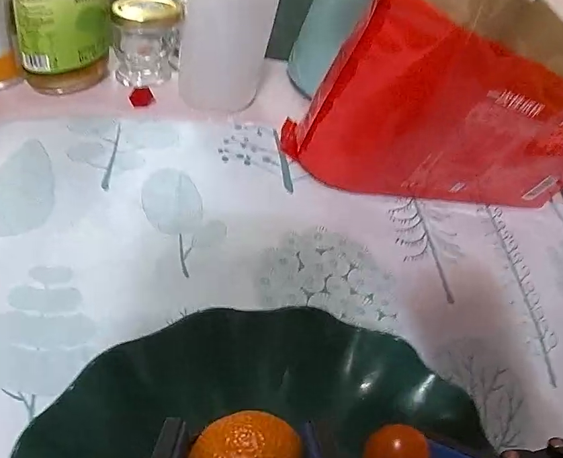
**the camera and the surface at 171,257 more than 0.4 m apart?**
no

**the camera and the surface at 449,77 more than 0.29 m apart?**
no

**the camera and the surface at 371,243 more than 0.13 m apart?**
yes

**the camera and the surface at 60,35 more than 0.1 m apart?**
yes

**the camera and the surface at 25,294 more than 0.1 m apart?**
yes

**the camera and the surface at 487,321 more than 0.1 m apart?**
yes

